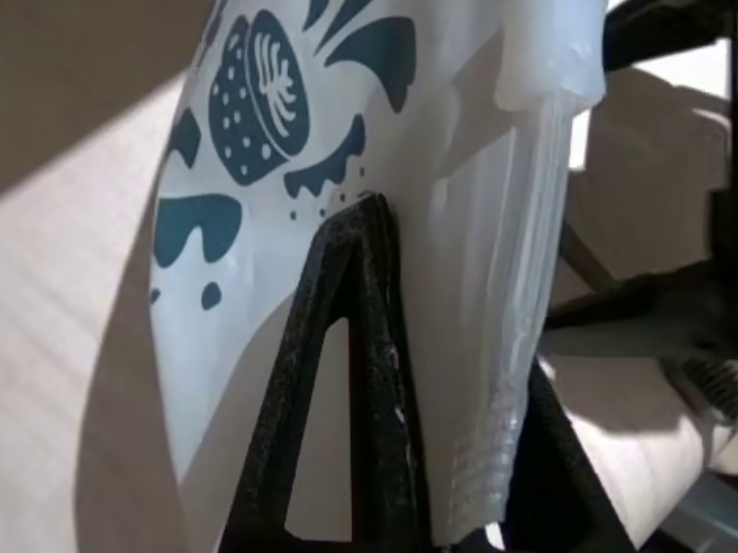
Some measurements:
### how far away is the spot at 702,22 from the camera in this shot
about 27.5 cm

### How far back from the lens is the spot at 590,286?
about 33.4 cm

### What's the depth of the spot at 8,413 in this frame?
about 27.2 cm

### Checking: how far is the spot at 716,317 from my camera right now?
about 27.3 cm

